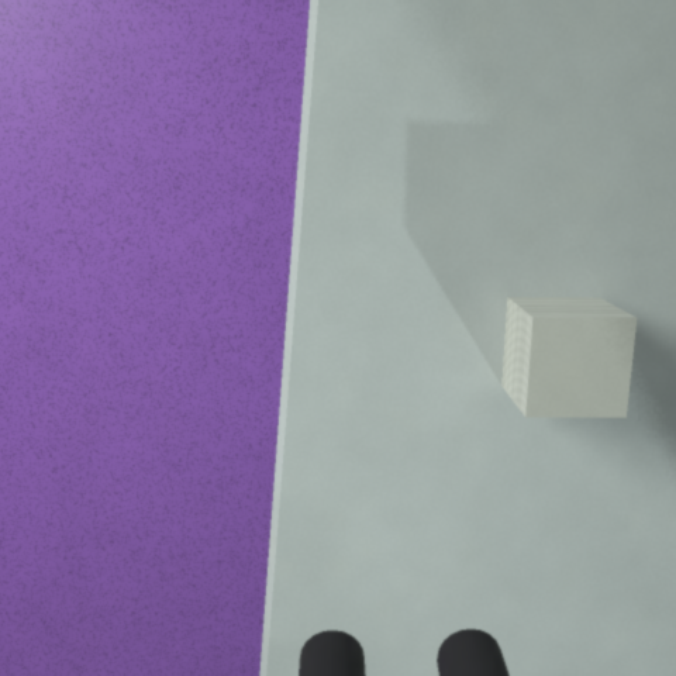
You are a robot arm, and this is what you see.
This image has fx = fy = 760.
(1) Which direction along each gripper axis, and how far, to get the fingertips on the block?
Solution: 46 mm right, 23 mm up and 77 mm forward, gripper frame.
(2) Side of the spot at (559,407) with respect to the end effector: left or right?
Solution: Right for the spot at (559,407).
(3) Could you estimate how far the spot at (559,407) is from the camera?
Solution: The camera is 183 mm from the spot at (559,407).
